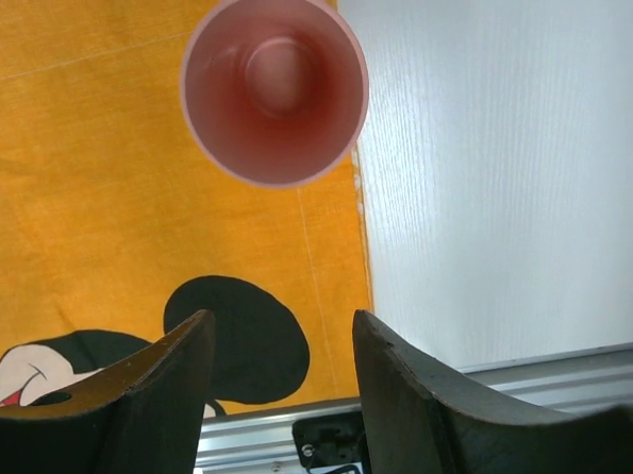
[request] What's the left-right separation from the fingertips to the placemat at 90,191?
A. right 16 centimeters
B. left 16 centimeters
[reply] B. left 16 centimeters
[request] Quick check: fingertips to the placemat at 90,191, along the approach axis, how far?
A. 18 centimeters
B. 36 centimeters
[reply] A. 18 centimeters
